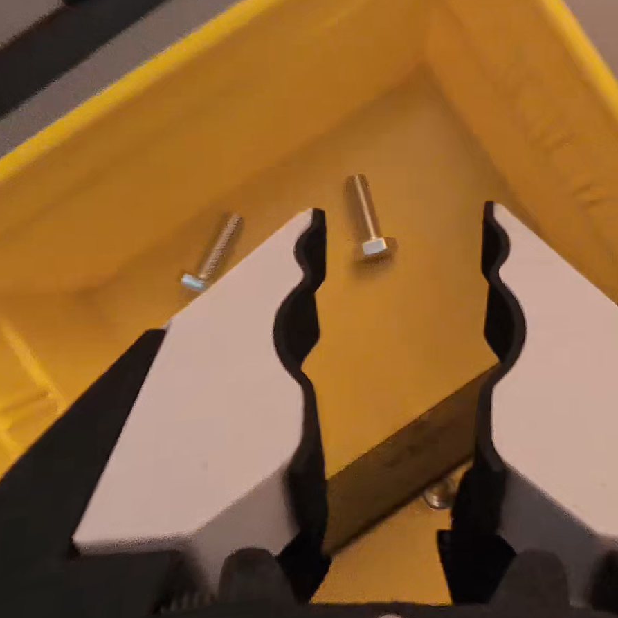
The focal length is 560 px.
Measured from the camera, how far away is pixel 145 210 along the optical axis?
0.738 ft

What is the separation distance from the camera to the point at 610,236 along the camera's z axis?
17.6 cm

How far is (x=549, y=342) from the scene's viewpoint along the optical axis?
85 millimetres

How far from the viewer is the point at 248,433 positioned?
8.0 cm

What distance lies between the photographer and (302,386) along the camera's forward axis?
8.5cm

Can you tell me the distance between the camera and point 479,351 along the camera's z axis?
0.242 m
